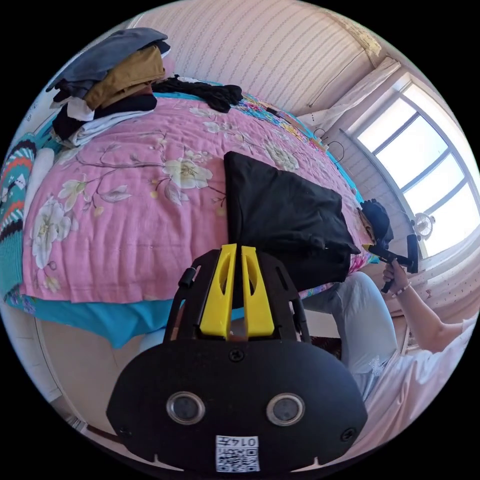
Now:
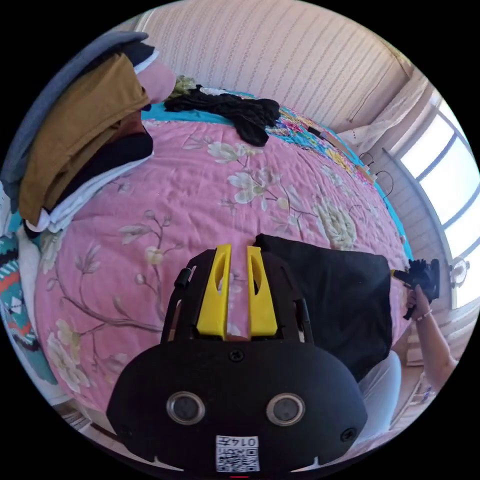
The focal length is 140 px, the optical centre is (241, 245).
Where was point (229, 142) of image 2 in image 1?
[203, 108]
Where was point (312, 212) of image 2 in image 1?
[260, 146]
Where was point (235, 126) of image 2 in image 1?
[207, 102]
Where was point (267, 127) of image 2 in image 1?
[230, 104]
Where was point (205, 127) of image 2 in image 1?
[185, 101]
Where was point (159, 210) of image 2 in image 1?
[163, 128]
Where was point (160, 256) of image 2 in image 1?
[165, 141]
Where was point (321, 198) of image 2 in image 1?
[268, 141]
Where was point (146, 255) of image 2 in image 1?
[157, 141]
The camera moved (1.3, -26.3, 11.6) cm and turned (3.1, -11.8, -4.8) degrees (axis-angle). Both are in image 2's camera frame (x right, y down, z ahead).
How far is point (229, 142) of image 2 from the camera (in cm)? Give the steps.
Same point in image 1: (203, 108)
Lens distortion: too large to triangulate
Depth by eye ~ 35.8 cm
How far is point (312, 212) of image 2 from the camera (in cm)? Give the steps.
Same point in image 1: (260, 146)
Lens distortion: too large to triangulate
Depth by eye ~ 34.4 cm
